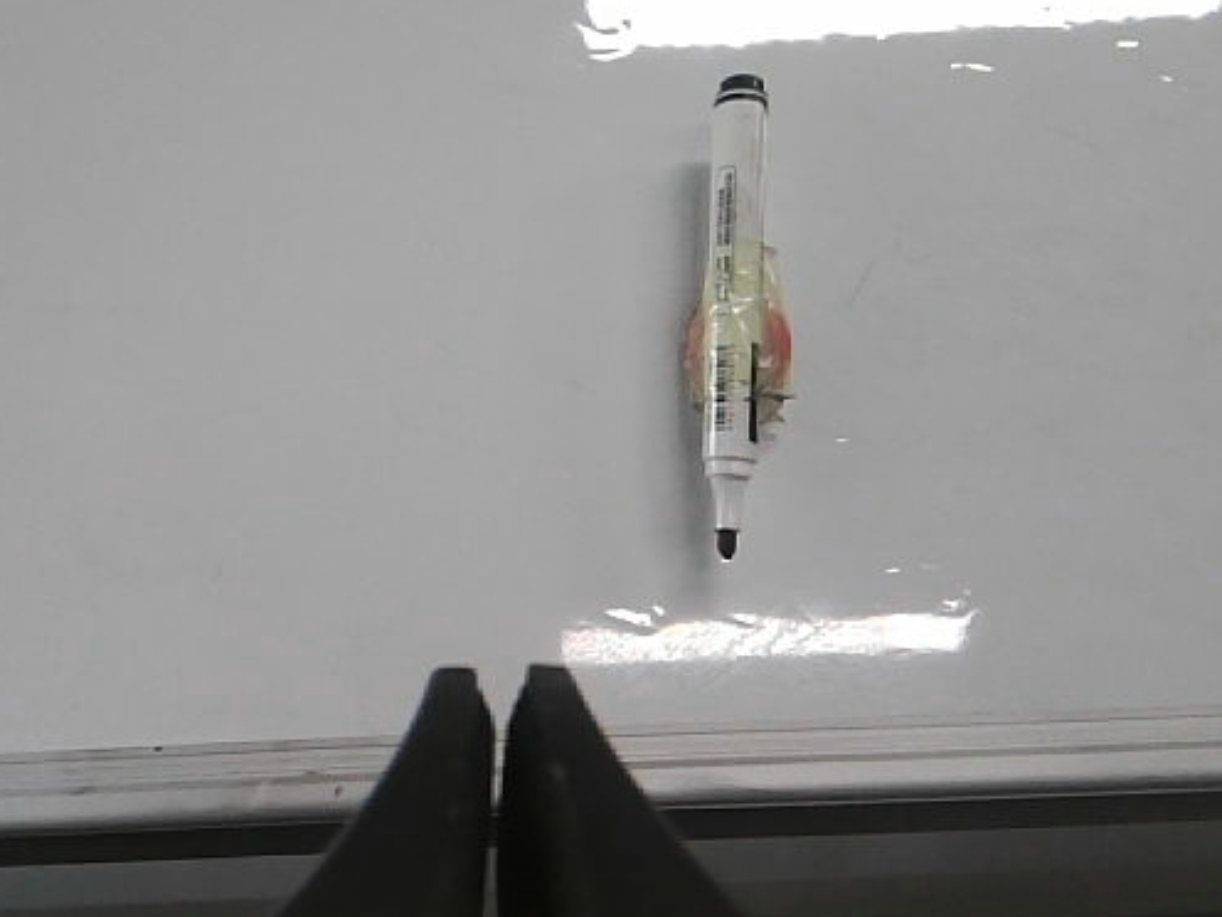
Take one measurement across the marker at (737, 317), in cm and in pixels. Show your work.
Real size ~ 2.6 cm
Endpoints: (693, 317), (784, 317)
Apparent size = 784 - 693 = 91 px
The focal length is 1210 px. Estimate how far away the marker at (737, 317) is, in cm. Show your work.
Distance = focal length * real size / apparent size = 1210 * 2.6 / 91 = 34.6 cm
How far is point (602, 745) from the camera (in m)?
0.10
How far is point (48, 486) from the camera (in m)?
0.34
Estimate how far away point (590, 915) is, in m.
0.07
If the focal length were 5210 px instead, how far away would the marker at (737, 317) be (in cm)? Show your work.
Distance = focal length * real size / apparent size = 5210 * 2.6 / 91 = 148.9 cm
